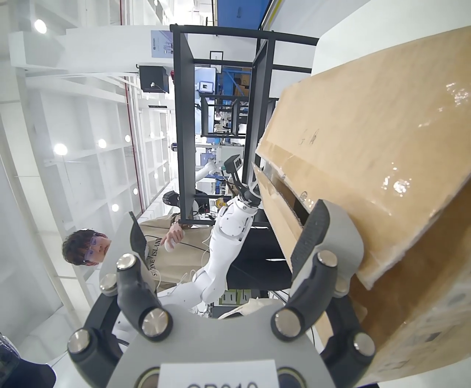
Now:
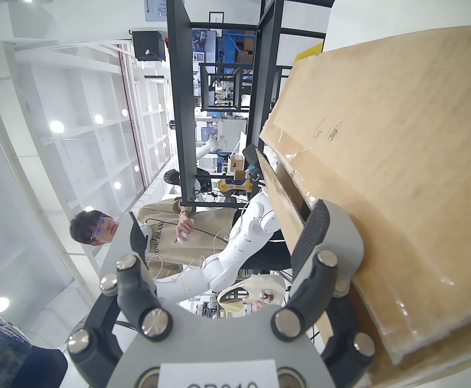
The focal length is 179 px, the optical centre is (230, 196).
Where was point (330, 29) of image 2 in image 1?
[315, 63]
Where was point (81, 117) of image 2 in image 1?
[84, 141]
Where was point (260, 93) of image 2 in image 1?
[255, 119]
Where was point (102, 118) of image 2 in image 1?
[105, 143]
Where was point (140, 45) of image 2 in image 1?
[146, 77]
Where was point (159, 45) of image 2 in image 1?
[164, 79]
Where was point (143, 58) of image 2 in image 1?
[148, 90]
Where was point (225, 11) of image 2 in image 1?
[224, 51]
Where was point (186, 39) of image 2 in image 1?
[189, 73]
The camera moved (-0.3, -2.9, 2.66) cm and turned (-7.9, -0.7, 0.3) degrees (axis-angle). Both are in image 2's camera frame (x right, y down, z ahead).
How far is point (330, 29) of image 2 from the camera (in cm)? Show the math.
Same point in image 1: (315, 63)
Lens distortion: too large to triangulate
Depth by eye ≈ 40.0 cm
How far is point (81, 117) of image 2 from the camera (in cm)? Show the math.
Same point in image 1: (84, 141)
Lens distortion: too large to triangulate
Depth by eye ≈ 348.2 cm
